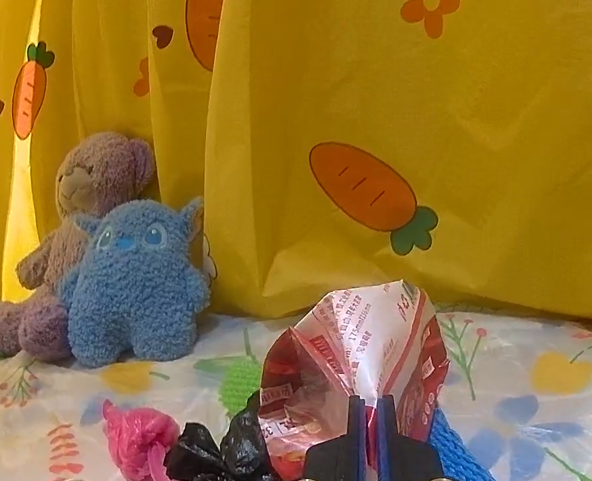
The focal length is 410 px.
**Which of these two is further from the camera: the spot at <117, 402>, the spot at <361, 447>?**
The spot at <117, 402>

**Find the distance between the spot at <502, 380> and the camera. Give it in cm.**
32 cm

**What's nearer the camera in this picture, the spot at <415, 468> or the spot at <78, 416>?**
The spot at <415, 468>

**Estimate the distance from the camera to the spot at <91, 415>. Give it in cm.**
35 cm

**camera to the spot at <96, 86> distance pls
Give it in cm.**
60 cm

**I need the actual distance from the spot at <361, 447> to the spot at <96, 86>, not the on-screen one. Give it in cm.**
70 cm

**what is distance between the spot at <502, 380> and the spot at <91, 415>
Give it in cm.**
40 cm

